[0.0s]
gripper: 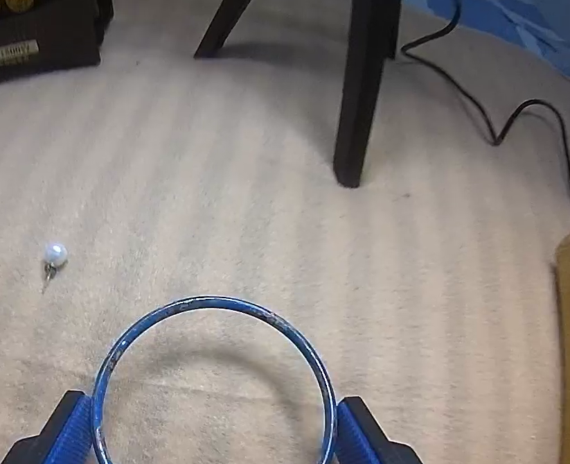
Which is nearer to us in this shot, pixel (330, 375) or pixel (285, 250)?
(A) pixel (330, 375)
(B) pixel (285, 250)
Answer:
A
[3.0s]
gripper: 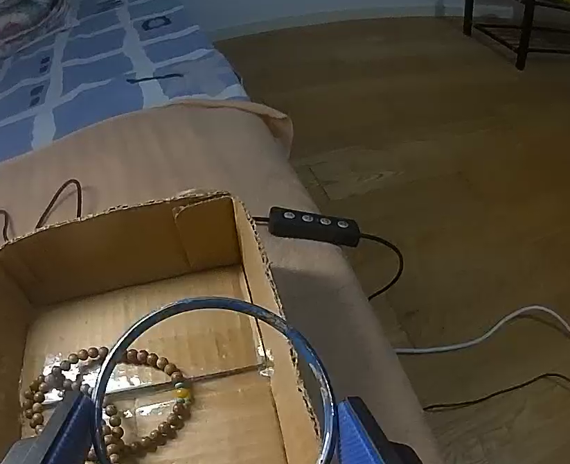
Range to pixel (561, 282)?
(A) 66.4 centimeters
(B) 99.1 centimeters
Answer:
A
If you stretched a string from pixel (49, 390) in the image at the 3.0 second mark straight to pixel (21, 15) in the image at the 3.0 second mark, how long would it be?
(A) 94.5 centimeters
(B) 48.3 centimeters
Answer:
A
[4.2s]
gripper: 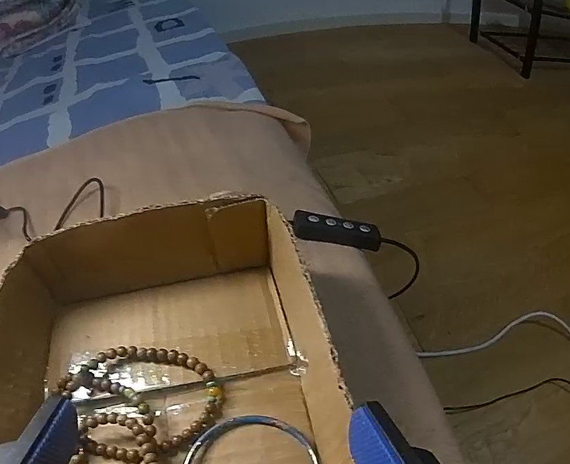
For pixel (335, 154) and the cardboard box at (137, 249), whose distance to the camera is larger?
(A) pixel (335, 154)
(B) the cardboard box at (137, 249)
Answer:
A
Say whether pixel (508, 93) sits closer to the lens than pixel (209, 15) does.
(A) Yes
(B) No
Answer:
A
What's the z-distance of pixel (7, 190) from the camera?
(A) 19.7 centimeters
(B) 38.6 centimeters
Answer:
B
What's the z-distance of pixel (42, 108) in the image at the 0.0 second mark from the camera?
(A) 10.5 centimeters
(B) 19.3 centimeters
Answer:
B
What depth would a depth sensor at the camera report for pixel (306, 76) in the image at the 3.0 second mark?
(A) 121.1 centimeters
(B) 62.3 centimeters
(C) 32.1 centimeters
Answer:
A
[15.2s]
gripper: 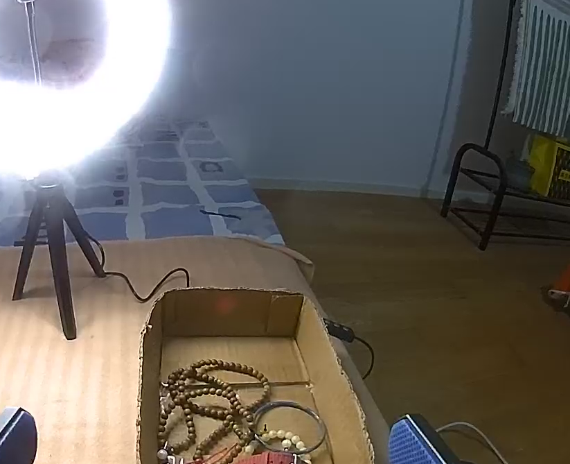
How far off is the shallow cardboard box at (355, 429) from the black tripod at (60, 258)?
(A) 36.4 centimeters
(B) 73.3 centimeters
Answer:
A
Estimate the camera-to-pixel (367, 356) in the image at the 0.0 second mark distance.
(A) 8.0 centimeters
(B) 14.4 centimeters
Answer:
B
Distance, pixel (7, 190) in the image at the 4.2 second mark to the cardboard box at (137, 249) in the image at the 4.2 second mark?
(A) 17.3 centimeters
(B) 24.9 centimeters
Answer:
B
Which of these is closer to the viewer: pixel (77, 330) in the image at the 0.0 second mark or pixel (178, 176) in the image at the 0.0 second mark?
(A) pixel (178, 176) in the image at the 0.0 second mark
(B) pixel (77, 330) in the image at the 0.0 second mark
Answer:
B
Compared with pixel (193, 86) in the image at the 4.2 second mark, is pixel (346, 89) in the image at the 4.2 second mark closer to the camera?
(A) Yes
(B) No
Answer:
B
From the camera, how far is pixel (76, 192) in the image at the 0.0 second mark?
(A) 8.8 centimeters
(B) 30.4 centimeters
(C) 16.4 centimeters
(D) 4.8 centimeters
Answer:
C
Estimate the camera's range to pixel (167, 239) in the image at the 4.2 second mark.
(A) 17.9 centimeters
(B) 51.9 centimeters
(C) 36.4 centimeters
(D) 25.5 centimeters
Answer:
D
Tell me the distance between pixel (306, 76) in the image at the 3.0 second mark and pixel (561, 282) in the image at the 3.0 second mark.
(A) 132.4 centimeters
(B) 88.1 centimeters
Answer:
B
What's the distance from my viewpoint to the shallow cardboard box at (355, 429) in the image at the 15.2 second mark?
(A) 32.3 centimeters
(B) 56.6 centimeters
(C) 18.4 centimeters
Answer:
A
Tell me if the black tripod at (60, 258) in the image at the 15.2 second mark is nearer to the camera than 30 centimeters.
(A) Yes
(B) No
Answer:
B
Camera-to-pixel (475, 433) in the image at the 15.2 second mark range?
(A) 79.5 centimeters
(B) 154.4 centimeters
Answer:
A
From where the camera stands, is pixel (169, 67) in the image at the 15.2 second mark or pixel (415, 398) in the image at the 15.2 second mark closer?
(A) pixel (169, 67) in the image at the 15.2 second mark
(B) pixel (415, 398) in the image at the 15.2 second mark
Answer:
B
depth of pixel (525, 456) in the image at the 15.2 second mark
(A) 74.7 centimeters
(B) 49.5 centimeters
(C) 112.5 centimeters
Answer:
A
